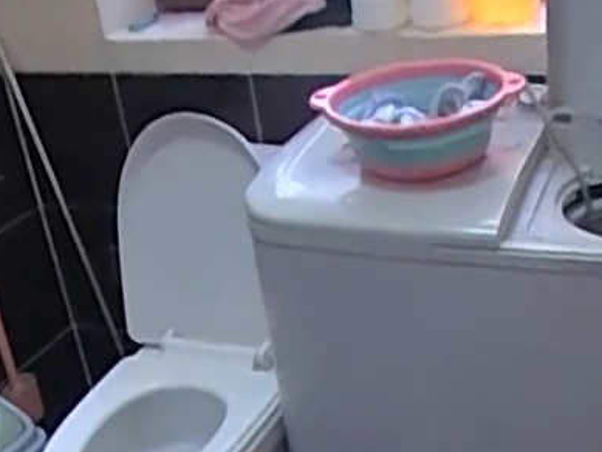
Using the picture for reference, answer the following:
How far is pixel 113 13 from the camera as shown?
6.771ft

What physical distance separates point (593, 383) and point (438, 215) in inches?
18.29

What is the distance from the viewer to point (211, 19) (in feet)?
6.808

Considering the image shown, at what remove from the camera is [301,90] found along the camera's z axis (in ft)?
6.055

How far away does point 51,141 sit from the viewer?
2153mm

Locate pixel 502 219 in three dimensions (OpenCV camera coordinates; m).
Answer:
(0.293, -0.010, 1.428)

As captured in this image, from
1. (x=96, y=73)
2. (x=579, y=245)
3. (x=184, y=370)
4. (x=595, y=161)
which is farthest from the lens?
(x=96, y=73)

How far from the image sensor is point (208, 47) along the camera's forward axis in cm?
197.1

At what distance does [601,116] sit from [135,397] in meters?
1.000

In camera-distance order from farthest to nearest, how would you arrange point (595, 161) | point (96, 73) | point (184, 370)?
1. point (96, 73)
2. point (184, 370)
3. point (595, 161)

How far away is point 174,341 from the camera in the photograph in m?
1.995

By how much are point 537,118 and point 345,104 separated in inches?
13.08

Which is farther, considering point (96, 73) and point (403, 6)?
point (96, 73)

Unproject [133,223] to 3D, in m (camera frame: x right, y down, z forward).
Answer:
(-0.337, -0.004, 2.033)

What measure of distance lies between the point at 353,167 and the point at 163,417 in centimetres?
68.9

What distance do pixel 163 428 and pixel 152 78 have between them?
2.273ft

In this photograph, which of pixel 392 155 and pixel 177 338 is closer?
pixel 392 155

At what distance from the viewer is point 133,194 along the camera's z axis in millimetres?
2014

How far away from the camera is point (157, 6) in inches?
83.38

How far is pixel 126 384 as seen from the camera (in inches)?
76.53

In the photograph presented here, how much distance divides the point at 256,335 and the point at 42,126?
684mm

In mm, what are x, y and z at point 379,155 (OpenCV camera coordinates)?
(117, -104, 1466)

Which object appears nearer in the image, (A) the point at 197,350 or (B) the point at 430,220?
(B) the point at 430,220
